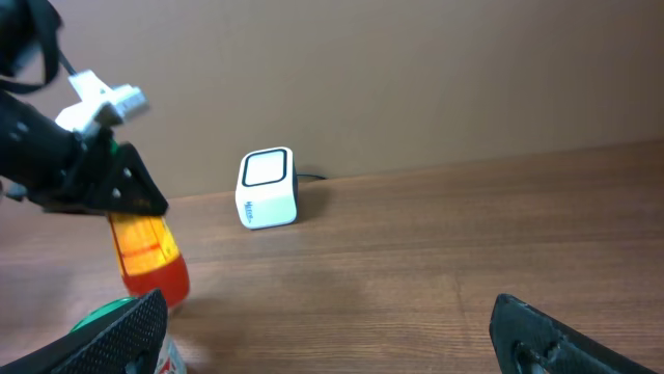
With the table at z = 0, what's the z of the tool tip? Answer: 0.188 m
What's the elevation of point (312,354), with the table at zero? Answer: 0.000 m
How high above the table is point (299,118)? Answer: 0.124 m
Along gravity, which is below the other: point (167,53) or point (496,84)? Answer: point (496,84)
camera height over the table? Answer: 0.259 m
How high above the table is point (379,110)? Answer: 0.117 m
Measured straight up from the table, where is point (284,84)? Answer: 0.186 m
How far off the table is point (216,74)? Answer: 0.223 m
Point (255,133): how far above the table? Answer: 0.108 m
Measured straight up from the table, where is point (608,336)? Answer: 0.000 m
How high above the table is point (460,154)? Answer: 0.016 m
